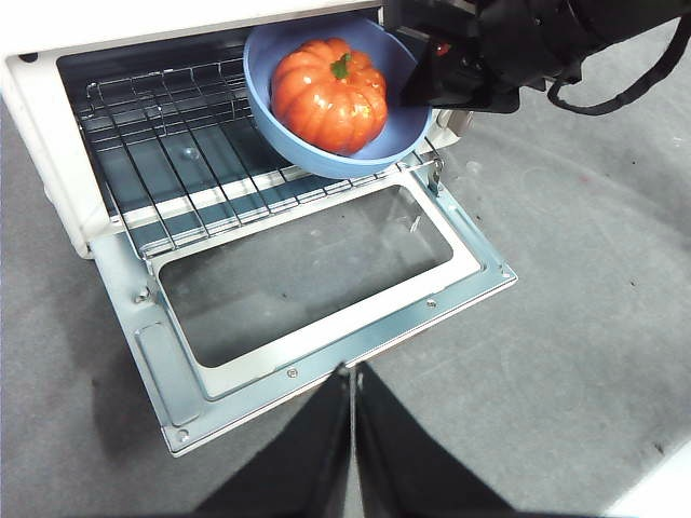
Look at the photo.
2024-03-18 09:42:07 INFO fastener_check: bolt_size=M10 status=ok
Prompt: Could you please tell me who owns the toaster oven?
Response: I'm afraid the photo can't show who owns it.

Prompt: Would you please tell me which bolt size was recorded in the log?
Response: The bolt size was M10.

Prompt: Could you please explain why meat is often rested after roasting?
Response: Resting lets the juices redistribute, so less is lost when the meat is cut.

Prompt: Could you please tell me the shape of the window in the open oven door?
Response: The window is a rectangle with rounded corners.

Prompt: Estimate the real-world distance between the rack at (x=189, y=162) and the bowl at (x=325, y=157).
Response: About 6.4 in.

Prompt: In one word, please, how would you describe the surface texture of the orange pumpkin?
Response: Ribbed

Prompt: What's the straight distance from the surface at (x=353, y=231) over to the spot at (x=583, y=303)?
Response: About 9.0 in.

